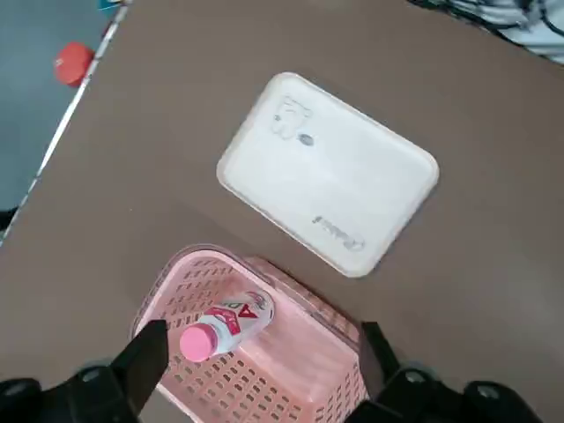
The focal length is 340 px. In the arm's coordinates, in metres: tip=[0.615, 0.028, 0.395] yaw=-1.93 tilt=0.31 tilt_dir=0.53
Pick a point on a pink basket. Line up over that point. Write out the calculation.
Pink basket: pixel (290, 388)
Going straight down, the gripper lands at: (343, 263)
Offset right in the picture ≈ -0.087 m
Offset up in the picture ≈ -0.199 m
Picture right, in the arm's axes = (cos(yaw), sin(yaw)) = (cos(-1.93), sin(-1.93)) = (-0.352, -0.936)
Picture up, in the arm's axes = (-sin(yaw), cos(yaw)) = (0.936, -0.352)
Move = offset right × picture right + offset up × picture up = -0.087 × (-0.352, -0.936) + (-0.199) × (0.936, -0.352) = (-0.156, 0.151) m
Target = tip + move = (0.615, 0.028) + (-0.156, 0.151) = (0.459, 0.179) m
Distance to move = √((-0.156)² + 0.151²) = 0.217 m
Lined up before moving (within 0.02 m)? 0.217 ≥ 0.02, so no
